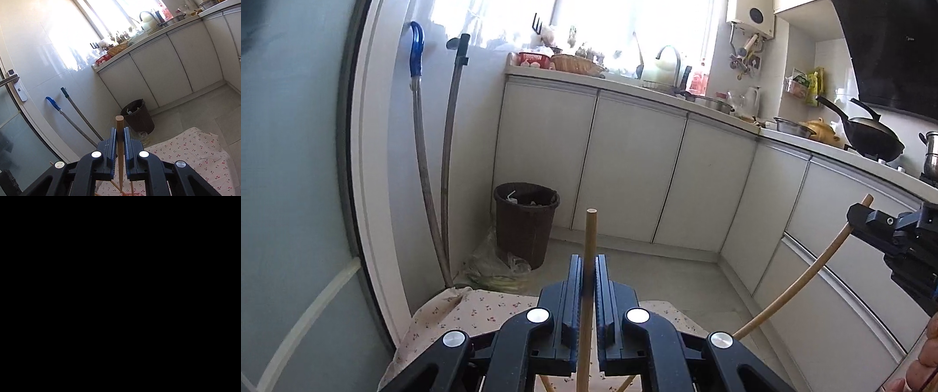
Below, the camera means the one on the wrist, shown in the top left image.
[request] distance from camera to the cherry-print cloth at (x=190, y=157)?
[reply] Approximately 15.1 inches.
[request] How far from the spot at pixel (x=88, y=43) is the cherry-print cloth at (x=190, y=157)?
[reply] Approximately 59.5 inches.
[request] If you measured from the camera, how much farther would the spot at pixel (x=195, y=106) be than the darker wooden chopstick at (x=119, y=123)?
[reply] Approximately 34.7 inches.
